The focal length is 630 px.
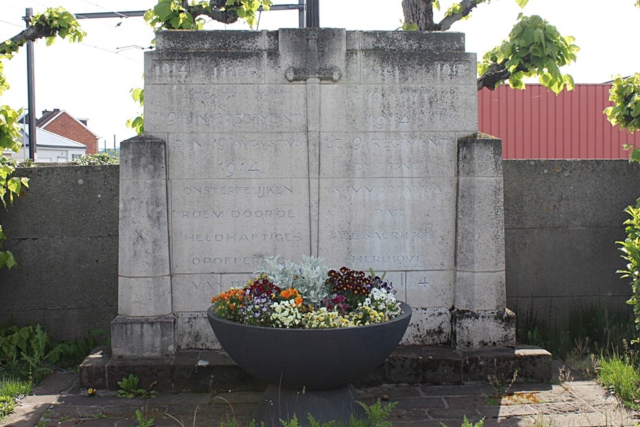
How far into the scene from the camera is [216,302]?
433 cm

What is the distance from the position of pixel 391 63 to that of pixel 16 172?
149 inches

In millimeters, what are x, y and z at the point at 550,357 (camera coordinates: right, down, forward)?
(1888, 1176, 5203)

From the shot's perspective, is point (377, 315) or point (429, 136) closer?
point (377, 315)

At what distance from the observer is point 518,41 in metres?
6.04

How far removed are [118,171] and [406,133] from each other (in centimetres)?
292

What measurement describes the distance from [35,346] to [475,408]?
3958mm

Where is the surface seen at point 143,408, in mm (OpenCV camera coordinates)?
(-1304, 1441, 4700)

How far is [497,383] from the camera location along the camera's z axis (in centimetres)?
516

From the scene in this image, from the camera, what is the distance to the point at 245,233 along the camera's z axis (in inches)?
213

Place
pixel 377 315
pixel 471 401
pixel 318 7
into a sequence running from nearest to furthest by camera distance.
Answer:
pixel 377 315, pixel 471 401, pixel 318 7

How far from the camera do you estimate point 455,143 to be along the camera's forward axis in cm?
547

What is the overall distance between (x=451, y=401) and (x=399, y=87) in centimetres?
260

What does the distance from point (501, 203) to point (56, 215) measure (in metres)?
4.26

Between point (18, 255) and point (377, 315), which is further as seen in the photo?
point (18, 255)

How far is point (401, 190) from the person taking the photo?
545cm

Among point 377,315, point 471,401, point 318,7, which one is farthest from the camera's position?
point 318,7

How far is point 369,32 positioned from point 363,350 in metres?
2.83

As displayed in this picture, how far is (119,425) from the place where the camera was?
14.4ft

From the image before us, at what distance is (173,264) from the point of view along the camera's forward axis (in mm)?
5398

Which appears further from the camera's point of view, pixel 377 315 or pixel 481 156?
pixel 481 156

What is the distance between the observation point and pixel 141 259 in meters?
5.22

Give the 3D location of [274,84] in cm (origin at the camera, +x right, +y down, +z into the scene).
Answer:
(-39, -110, 539)
